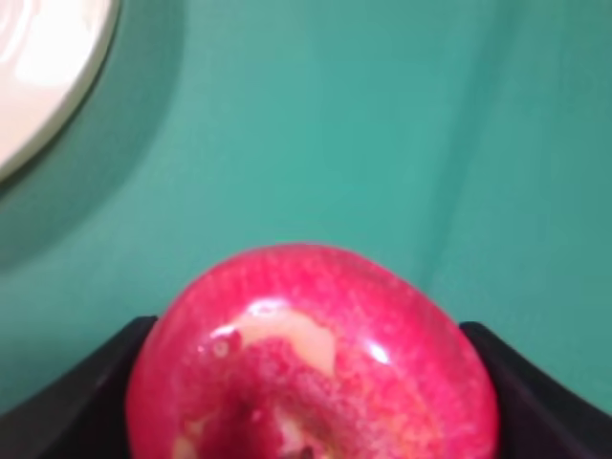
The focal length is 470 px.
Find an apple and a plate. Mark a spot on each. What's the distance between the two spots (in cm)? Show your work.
Apple: pixel (312, 360), depth ≈ 7.9 cm
Plate: pixel (39, 72), depth ≈ 16.3 cm
Gap in the image plane ≈ 11.9 cm
Depth gap = 16.3 - 7.9 = 8.4 cm
Total distance = sqrt(gap in the image plane^2 + depth gap^2) = sqrt(11.9^2 + 8.4^2) = 14.6 cm
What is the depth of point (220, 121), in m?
0.167
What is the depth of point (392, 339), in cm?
8.0
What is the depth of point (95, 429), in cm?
8.9
